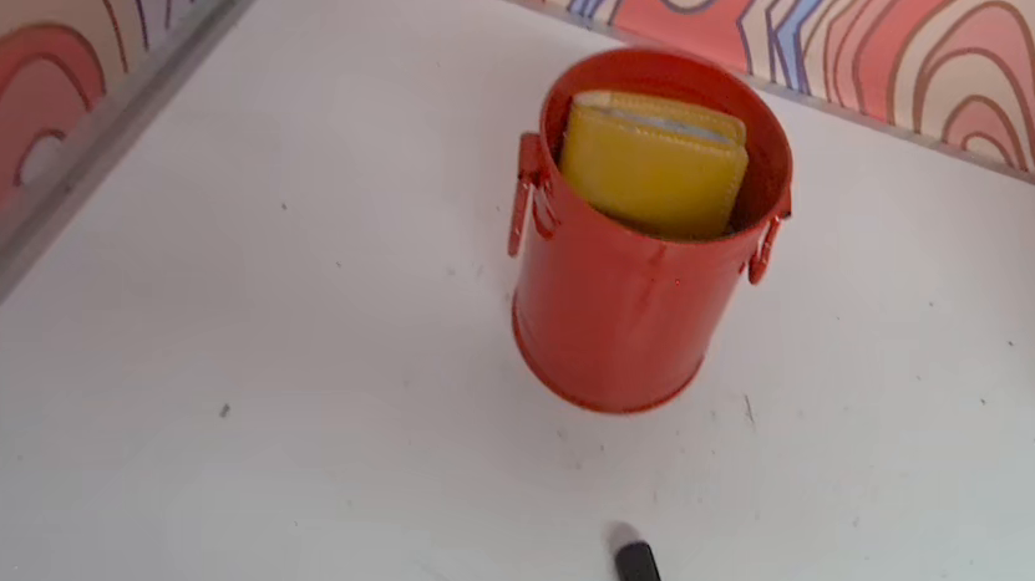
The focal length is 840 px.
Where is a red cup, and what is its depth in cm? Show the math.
Pixel: (619, 295)
Edges: (625, 412), (671, 54)
Span in the image = sqrt((671 - 625)**2 + (412 - 54)**2) = 361 px
True span ~ 13.9 cm
Depth = focal length * true span / span in the image = 840 * 13.9 / 361 = 32.3 cm
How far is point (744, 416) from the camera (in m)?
0.373
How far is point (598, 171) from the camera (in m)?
0.321
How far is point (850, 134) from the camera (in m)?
0.499
